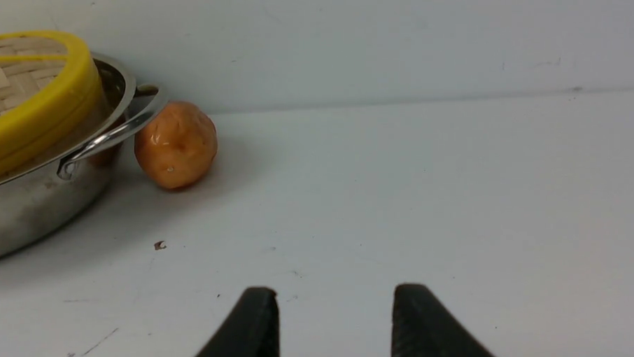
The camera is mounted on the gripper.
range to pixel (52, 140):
42.6 centimetres
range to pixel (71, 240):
45.2 centimetres
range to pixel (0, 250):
42.5 centimetres
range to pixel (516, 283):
37.0 centimetres
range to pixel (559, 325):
34.0 centimetres
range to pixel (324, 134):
55.4 centimetres
